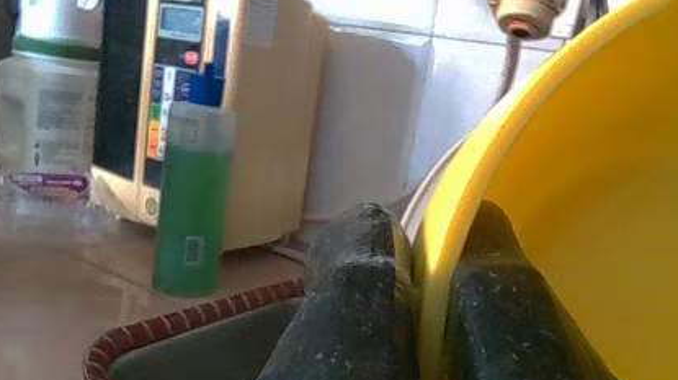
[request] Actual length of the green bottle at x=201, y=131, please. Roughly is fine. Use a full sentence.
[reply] The span of the green bottle at x=201, y=131 along its longest direction is 16 centimetres.
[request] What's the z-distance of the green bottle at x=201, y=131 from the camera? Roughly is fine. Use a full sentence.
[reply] The distance between the lens and the green bottle at x=201, y=131 is 56 centimetres.
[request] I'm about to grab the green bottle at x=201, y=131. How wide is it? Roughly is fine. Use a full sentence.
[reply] In reality, the green bottle at x=201, y=131 is 6 centimetres wide.
